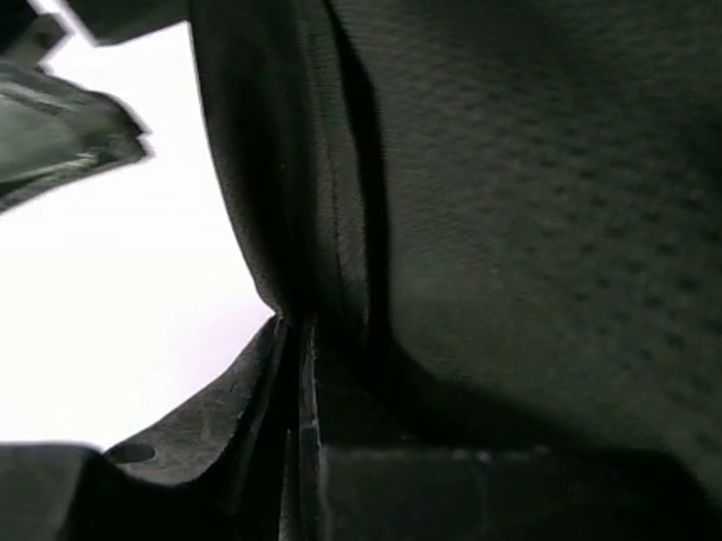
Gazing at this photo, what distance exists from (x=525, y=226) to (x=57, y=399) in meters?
0.638

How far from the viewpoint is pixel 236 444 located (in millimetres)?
78

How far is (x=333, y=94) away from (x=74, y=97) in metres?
0.050

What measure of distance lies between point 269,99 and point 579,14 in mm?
71

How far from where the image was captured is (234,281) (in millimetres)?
655

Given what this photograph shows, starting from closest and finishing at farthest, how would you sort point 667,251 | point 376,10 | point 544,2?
point 667,251, point 544,2, point 376,10

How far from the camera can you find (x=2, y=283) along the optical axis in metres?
0.588

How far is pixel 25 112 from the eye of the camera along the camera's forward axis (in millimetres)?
126

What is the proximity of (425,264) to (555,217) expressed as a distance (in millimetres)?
29

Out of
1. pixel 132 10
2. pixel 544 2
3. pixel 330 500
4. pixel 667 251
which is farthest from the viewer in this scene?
pixel 132 10

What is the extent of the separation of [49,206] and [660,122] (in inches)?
23.84

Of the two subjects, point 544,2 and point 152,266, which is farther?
point 152,266

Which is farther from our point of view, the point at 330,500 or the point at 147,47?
the point at 147,47

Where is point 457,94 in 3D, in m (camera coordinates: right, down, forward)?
(0.014, -0.026, 0.097)

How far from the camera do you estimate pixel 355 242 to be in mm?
126

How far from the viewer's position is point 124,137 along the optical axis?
0.416ft

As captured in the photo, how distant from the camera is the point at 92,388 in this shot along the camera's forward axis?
63.9 cm

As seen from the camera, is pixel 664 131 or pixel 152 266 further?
pixel 152 266

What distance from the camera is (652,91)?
74 mm

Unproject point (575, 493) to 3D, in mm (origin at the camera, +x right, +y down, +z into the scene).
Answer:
(11, 11, 34)

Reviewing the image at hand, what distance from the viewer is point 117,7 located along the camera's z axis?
0.187 metres

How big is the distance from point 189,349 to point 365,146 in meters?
0.582

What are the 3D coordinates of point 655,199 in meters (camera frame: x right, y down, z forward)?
(0.030, -0.007, 0.069)
